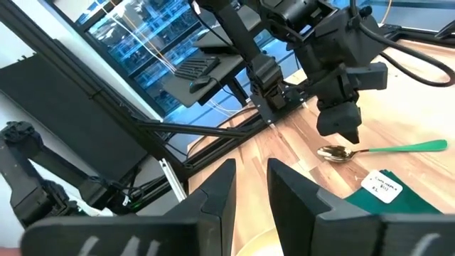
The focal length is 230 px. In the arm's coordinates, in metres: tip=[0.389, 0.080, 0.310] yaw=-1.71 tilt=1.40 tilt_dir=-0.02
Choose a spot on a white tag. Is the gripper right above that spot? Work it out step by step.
White tag: pixel (379, 185)
Going straight down, the gripper lands: below the picture
Gap right in the picture: about 0.078 m
Gap up in the picture: about 0.186 m
Picture right, in the arm's axes = (cos(yaw), sin(yaw)) = (cos(-1.71), sin(-1.71)) = (-0.139, -0.990)
Picture up, in the arm's axes = (-sin(yaw), cos(yaw)) = (0.990, -0.139)
Move = gap right * picture right + gap up * picture up = 0.078 * (-0.139, -0.990) + 0.186 * (0.990, -0.139) = (0.173, -0.103) m
Goal = tip + move = (0.389, 0.080) + (0.173, -0.103) = (0.562, -0.023) m
Distance to move = sqrt(0.173^2 + (-0.103)^2) = 0.201 m
Lined up (within 0.02 m)? 0.201 >= 0.02, so no
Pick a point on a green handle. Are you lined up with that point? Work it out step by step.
Green handle: pixel (436, 145)
Going straight down, the gripper lands: below the picture
Gap right in the picture: about 0.188 m
Gap up in the picture: about 0.227 m
Picture right, in the arm's axes = (cos(yaw), sin(yaw)) = (cos(-1.71), sin(-1.71)) = (-0.139, -0.990)
Picture up, in the arm's axes = (-sin(yaw), cos(yaw)) = (0.990, -0.139)
Move = gap right * picture right + gap up * picture up = 0.188 * (-0.139, -0.990) + 0.227 * (0.990, -0.139) = (0.199, -0.218) m
Goal = tip + move = (0.389, 0.080) + (0.199, -0.218) = (0.588, -0.138) m
Distance to move = sqrt(0.199^2 + (-0.218)^2) = 0.295 m
Lined up (within 0.02 m)? 0.295 >= 0.02, so no
